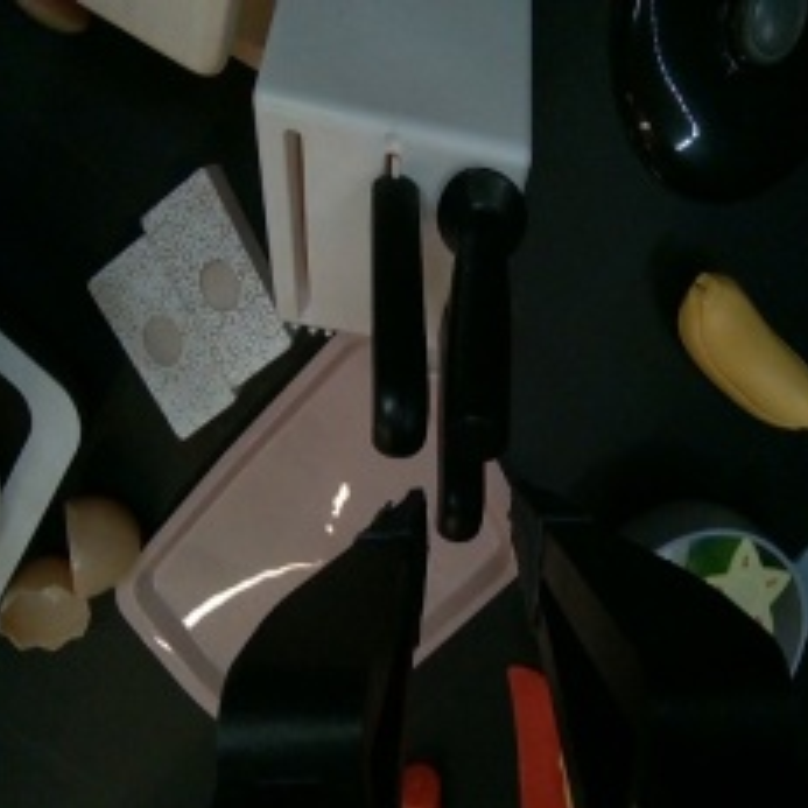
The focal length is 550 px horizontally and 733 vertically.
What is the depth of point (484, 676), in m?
0.37
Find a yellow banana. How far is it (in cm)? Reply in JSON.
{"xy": [722, 330], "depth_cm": 26.3}
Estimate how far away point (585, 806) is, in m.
0.10
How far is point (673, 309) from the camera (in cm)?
29.5
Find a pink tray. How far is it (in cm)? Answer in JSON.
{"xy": [306, 480], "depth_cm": 31.8}
